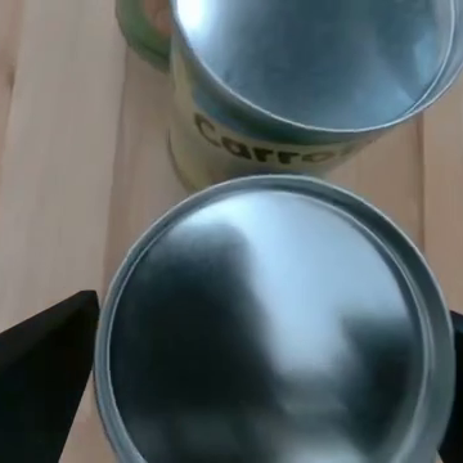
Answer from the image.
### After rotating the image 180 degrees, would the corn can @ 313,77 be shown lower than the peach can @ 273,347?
yes

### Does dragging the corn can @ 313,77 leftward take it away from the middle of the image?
no

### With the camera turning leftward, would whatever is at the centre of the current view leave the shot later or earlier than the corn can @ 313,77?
later

